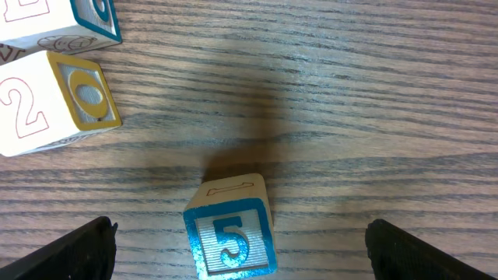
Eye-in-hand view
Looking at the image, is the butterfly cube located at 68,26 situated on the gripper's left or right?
Easy: left.
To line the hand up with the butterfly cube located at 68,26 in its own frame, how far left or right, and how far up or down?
Go 0.060 metres to the left and 0.071 metres up.
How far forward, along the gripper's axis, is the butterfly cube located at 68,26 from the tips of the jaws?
Estimated 0.019 metres.
